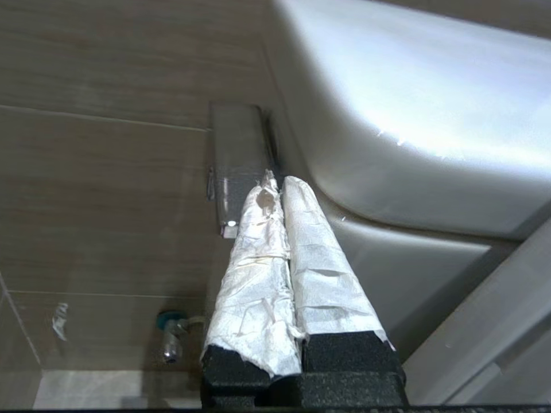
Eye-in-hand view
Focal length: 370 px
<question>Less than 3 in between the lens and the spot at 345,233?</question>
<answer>nope</answer>
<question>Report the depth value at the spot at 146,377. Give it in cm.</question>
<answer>approx. 72.1 cm</answer>
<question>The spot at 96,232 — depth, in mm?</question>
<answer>approx. 457 mm</answer>
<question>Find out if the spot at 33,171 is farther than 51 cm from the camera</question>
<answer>nope</answer>
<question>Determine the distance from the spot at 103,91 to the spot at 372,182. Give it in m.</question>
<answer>approx. 0.302 m</answer>
